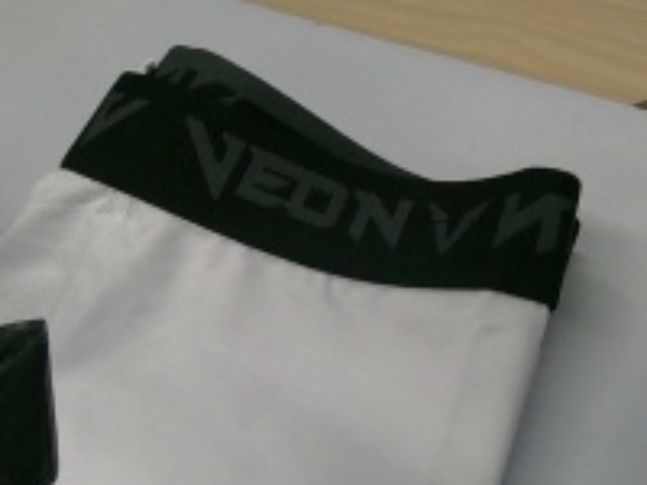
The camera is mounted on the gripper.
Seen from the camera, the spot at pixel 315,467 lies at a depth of 174 mm.
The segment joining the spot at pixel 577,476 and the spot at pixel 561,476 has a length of 4 mm.
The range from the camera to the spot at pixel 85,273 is 208 mm.
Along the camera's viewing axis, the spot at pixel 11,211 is 266 mm out.
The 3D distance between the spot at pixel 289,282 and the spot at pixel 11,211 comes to 133 mm.
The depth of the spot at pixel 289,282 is 192 mm.
